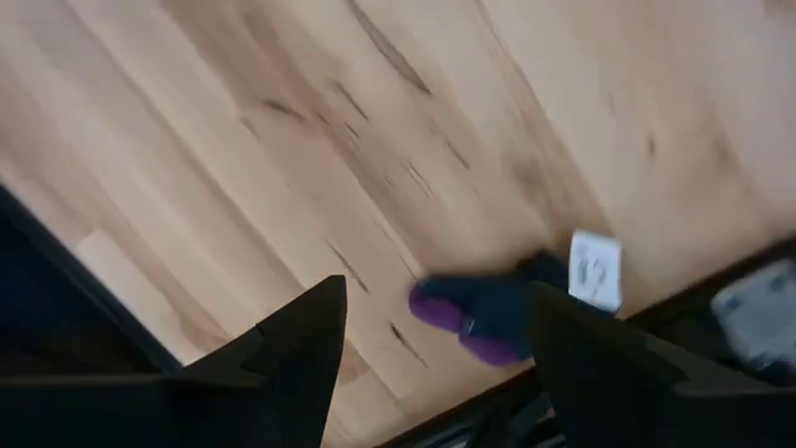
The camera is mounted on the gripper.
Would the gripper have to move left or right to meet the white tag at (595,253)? Right
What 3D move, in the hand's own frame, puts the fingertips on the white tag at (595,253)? 12.3 centimetres to the right, 5.8 centimetres down, 15.8 centimetres forward
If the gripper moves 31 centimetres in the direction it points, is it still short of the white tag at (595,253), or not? No
